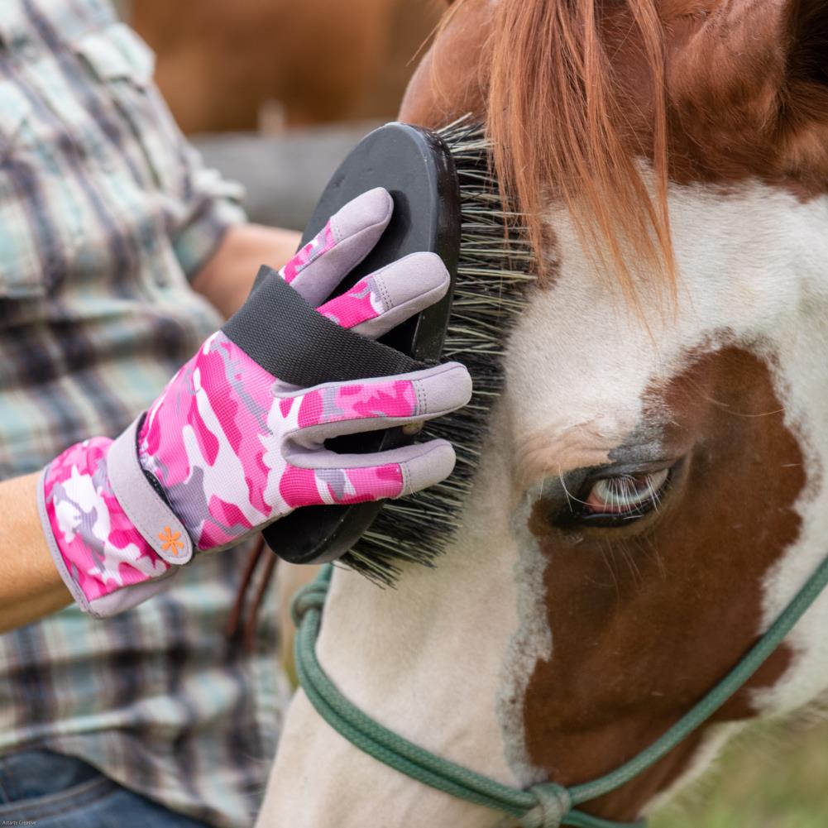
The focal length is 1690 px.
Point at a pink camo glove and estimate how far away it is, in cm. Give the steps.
Pixel: (251, 434)
Endpoints: (62, 573), (447, 288)
Span in pixels = sqrt((447 - 62)**2 + (573 - 288)**2) = 479 px
Actual span ~ 21.0 cm
Depth = focal length * actual span / span in pixels = 1690 * 21.0 / 479 = 74.1 cm
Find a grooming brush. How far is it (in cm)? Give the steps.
Pixel: (446, 332)
Endpoints: (382, 581), (459, 120)
Span in pixels = sqrt((459 - 382)**2 + (581 - 120)**2) = 467 px
Actual span ~ 21.1 cm
Depth = focal length * actual span / span in pixels = 1690 * 21.1 / 467 = 76.4 cm
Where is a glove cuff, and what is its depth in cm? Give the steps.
Pixel: (108, 526)
Endpoints: (80, 443), (135, 605)
Span in pixels = sqrt((135 - 80)**2 + (605 - 443)**2) = 171 px
Actual span ~ 7.8 cm
Depth = focal length * actual span / span in pixels = 1690 * 7.8 / 171 = 77.1 cm
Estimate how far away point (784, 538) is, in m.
0.830
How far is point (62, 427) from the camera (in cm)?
97.5
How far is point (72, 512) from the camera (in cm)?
77.6
